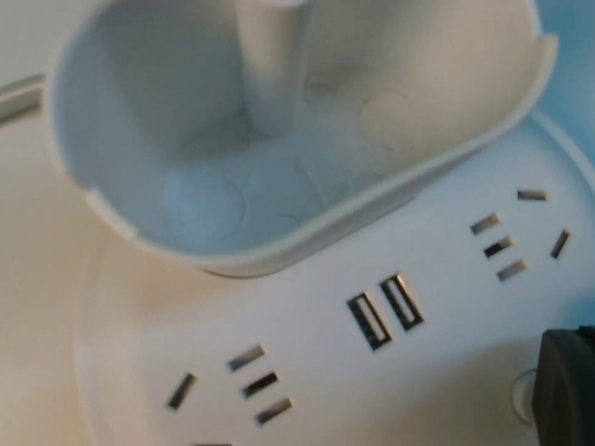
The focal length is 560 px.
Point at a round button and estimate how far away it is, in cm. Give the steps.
Location: (522, 396)
Opposite edges: (521, 421), (523, 371)
Size in pixels = √((523 - 521)² + (421 - 371)²) = 50 px
Actual size ≈ 1.1 cm
Depth = focal length × actual size / size in pixels = 560 × 1.1 / 50 = 12.3 cm
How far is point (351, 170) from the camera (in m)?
0.13
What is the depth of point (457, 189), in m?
0.13
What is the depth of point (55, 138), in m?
0.07
